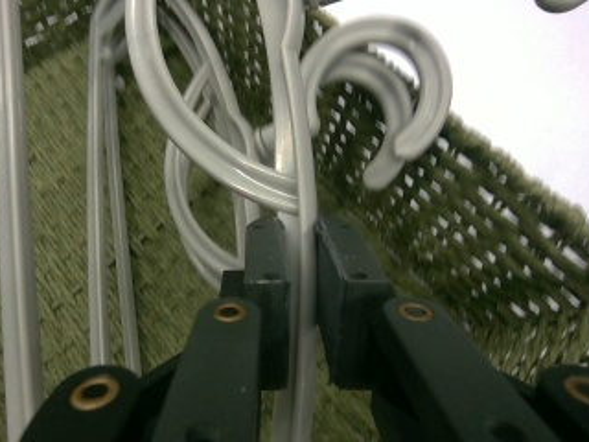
[INFO] measured depth of the surface at (477,24) (inches): 13.5
[INFO] the surface at (299,404) camera range (inches): 3.7
[INFO] the surface at (376,162) vs the surface at (335,133) closest: surface at (376,162)
[INFO] range to the surface at (438,199) (inches): 7.9
[INFO] depth margin the surface at (538,72) over the surface at (280,339) (inches): 10.0
